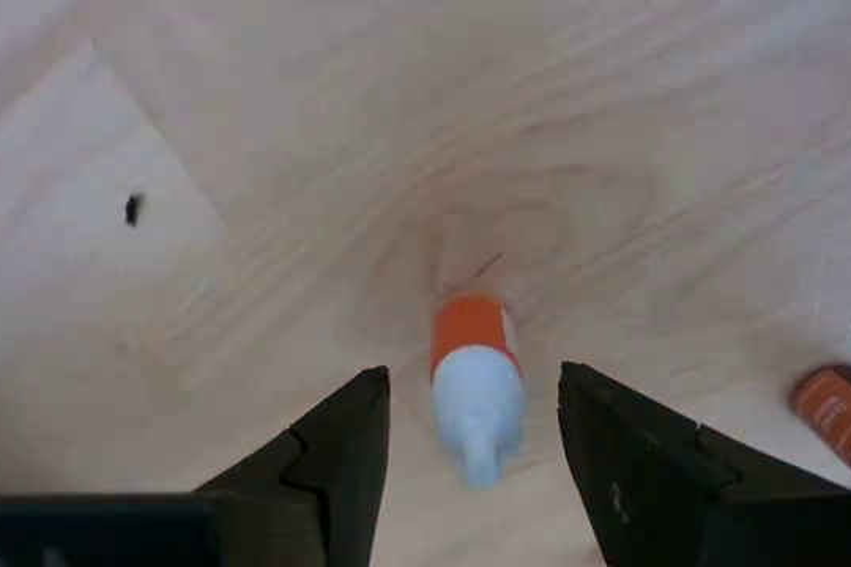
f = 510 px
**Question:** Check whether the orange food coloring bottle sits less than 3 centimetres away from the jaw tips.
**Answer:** yes

